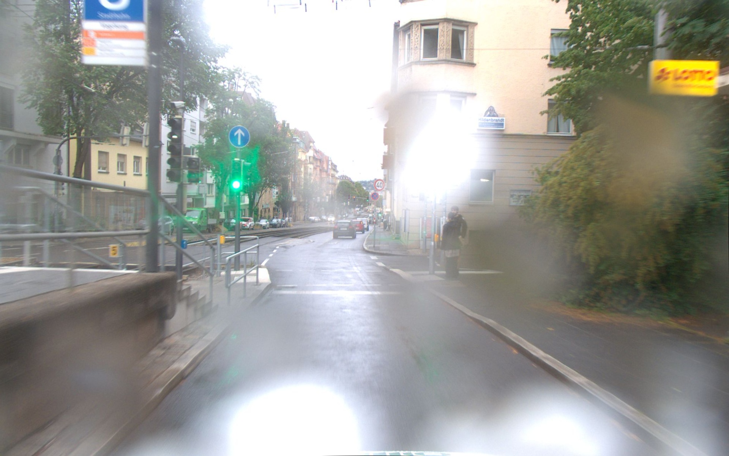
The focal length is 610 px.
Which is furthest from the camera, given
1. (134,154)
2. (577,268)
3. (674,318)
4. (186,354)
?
(134,154)

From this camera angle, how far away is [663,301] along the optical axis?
32.2 ft

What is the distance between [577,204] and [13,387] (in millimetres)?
9124

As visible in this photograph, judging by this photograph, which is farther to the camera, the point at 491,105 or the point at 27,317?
the point at 491,105

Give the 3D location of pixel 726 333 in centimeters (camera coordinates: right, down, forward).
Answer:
(469, 137, 809)

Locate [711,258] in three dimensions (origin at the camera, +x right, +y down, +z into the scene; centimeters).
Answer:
(529, 51, 950)

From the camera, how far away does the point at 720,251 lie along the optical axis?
9606 mm

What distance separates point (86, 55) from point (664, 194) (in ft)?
26.4

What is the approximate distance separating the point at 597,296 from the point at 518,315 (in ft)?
6.58

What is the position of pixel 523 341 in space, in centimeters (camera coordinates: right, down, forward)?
(189, 137, 756)

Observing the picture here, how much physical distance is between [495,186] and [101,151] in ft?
107

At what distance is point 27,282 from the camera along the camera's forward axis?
524 centimetres

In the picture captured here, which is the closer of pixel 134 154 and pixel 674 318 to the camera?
pixel 674 318

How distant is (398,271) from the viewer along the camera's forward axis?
1825 centimetres

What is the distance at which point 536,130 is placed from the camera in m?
28.9

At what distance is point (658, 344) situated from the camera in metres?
7.38

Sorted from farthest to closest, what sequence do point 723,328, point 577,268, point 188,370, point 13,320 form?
point 577,268 → point 723,328 → point 188,370 → point 13,320

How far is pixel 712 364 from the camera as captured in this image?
6251 millimetres

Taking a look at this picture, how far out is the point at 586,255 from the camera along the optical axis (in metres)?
9.38

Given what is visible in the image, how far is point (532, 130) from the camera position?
2891cm

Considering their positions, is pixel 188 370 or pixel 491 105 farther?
pixel 491 105

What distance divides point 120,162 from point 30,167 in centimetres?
5064

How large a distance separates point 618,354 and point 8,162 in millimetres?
5960
